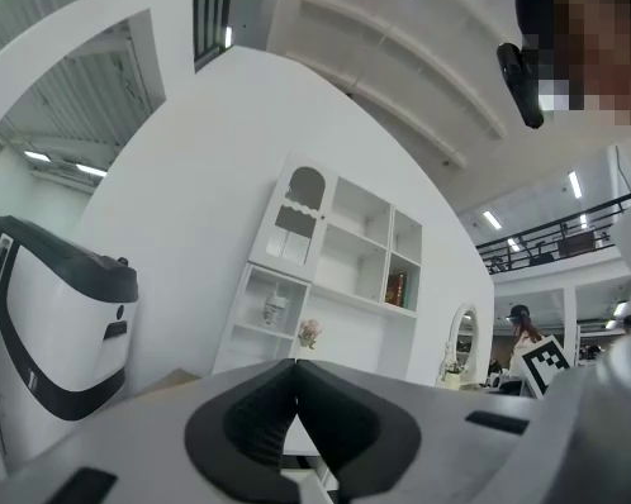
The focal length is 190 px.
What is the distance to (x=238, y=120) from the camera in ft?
4.028

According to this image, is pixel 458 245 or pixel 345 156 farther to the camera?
pixel 458 245

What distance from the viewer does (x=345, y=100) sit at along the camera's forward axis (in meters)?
1.797

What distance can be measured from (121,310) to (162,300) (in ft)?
1.122

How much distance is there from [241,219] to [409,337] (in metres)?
1.203

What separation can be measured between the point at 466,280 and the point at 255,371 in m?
2.346

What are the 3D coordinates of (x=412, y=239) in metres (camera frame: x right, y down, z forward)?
(0.687, -0.091, 1.302)

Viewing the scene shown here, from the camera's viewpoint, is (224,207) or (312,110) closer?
(224,207)

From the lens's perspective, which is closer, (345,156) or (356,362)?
(356,362)

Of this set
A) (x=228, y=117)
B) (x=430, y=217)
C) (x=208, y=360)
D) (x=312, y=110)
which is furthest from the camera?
(x=430, y=217)

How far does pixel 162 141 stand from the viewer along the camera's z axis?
979 millimetres

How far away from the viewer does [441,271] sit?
159.8cm

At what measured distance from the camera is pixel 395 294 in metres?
1.133

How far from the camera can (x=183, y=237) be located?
2.934 feet

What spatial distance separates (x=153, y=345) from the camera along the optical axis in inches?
27.39

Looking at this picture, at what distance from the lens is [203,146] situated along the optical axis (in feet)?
3.523

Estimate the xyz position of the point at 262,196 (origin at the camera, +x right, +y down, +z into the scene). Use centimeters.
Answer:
(-31.8, -34.3, 112.9)

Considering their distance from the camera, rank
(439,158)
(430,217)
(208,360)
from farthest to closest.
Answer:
(439,158) > (430,217) > (208,360)

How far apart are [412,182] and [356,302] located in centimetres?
142.5

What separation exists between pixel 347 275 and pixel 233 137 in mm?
1230

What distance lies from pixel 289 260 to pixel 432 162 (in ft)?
19.471

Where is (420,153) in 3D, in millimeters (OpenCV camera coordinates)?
(2946, -2755, 4819)

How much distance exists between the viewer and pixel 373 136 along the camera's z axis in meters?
1.750
